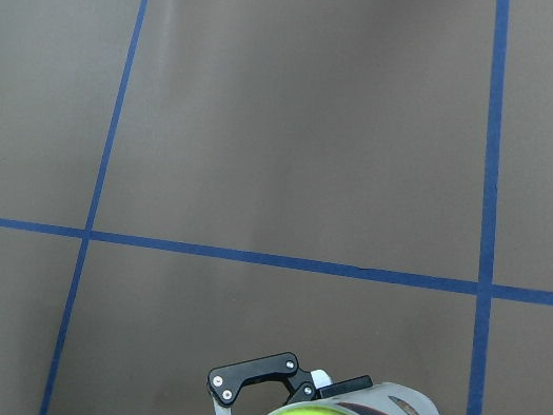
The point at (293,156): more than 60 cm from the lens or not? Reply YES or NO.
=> NO
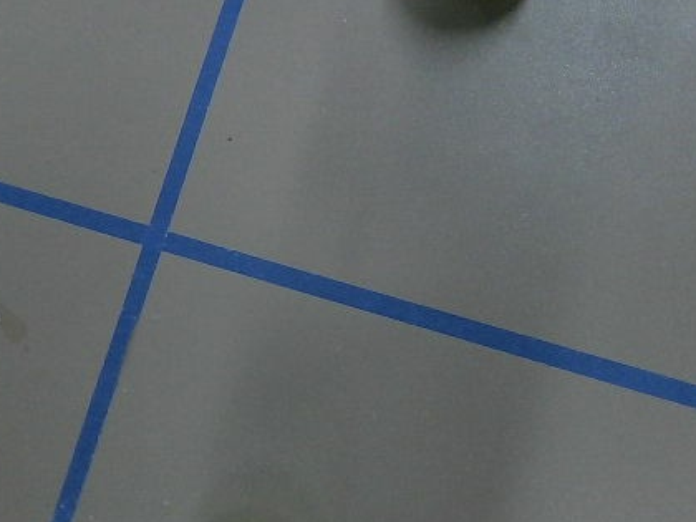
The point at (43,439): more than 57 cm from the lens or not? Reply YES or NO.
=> NO
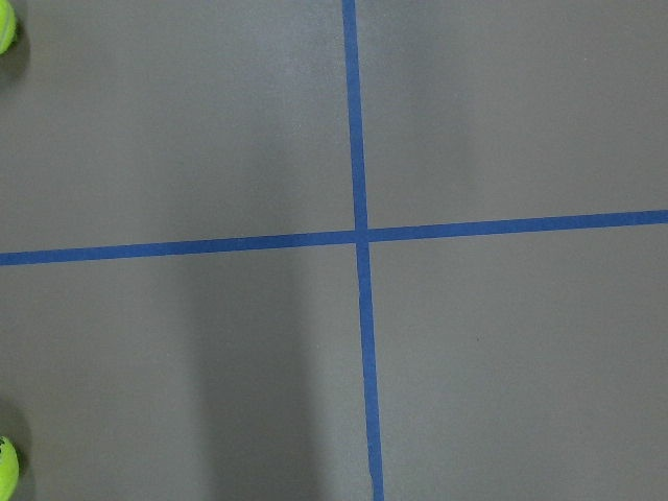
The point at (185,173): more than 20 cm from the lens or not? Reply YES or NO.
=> YES
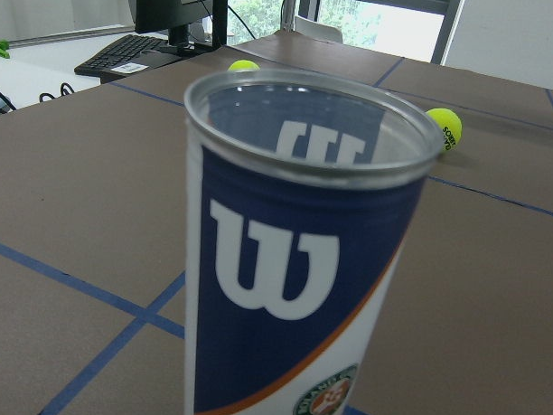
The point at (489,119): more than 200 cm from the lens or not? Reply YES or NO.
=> NO
